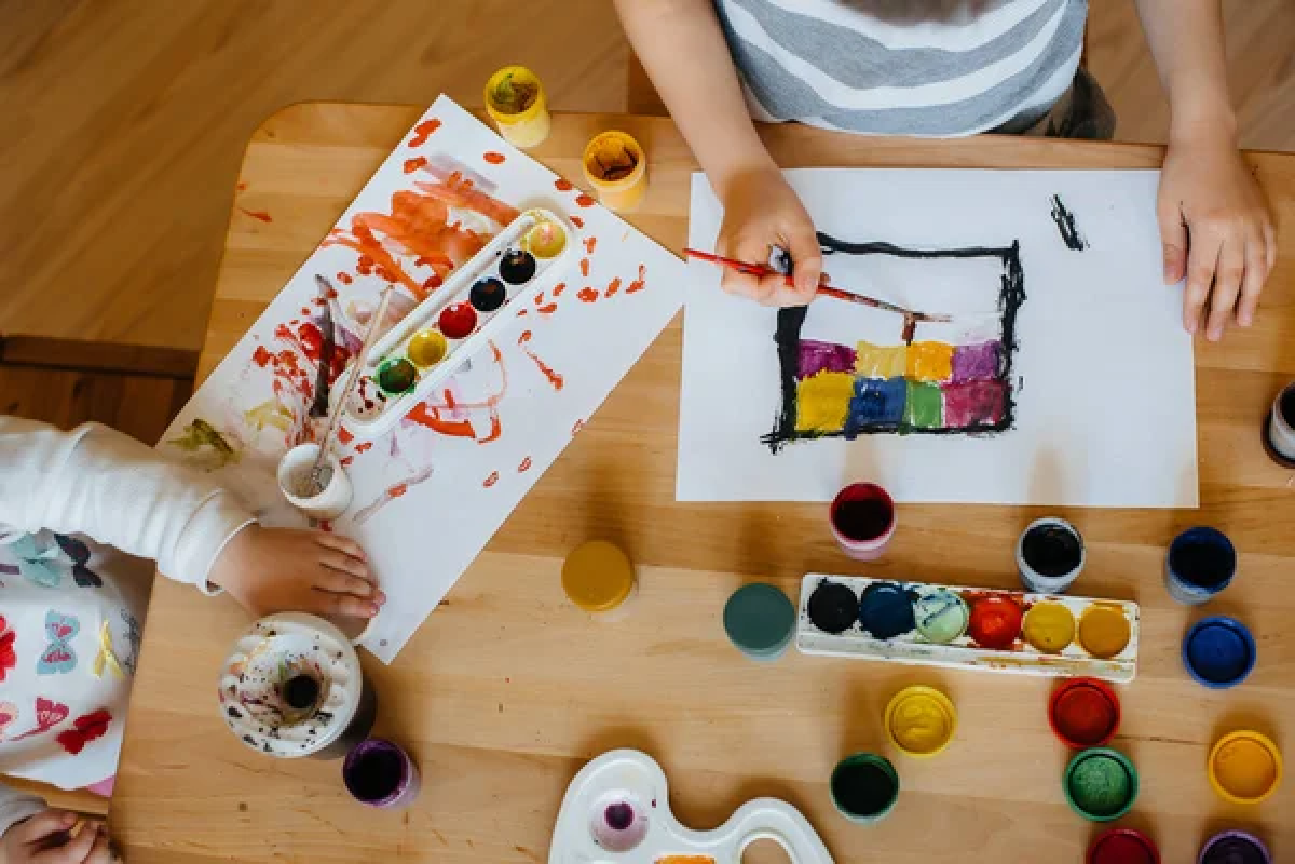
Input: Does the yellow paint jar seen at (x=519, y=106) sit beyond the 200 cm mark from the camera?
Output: nope
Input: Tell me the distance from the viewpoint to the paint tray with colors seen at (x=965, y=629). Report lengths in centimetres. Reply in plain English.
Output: 93.2 cm.
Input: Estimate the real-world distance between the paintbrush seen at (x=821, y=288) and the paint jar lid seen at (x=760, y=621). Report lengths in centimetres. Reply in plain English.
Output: I get 20.4 cm.
